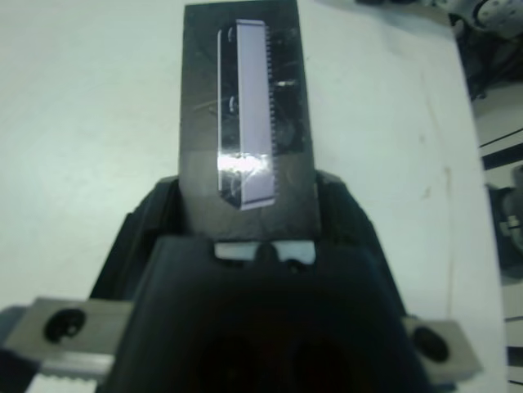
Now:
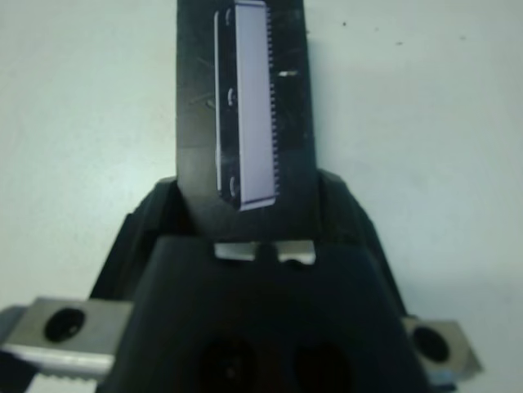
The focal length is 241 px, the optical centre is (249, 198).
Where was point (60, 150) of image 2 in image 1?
[99, 74]
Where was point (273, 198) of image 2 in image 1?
moved
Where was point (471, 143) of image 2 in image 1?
[366, 154]
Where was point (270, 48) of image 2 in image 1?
[269, 61]
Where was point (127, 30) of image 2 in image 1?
[171, 17]
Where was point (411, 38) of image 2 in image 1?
[347, 88]
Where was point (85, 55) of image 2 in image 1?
[135, 21]
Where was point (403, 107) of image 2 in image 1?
[333, 124]
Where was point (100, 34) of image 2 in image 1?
[150, 12]
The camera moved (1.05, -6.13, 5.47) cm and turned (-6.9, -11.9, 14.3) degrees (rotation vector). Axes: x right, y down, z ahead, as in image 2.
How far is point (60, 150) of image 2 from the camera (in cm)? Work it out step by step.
In image 1: (99, 74)
Lens distortion: small
Without the rotation = (99, 74) rotated by (6.9, 11.9, -14.3) degrees = (128, 86)
Parallax in x = 128 - 60 = 68 px
Pixels from centre = 128 - 249 = -121 px
Depth = (focal length * move right - pixels from centre * move ahead) / parallax = (241 * 1.05 - (-121) * 5.47) / 68 = (253.05 - (-661.87)) / 68 = 914.92 / 68 = 13.5 cm
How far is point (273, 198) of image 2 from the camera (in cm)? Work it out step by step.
In image 1: it moved, so can't triangulate
Depth by eye: about 9.2 cm
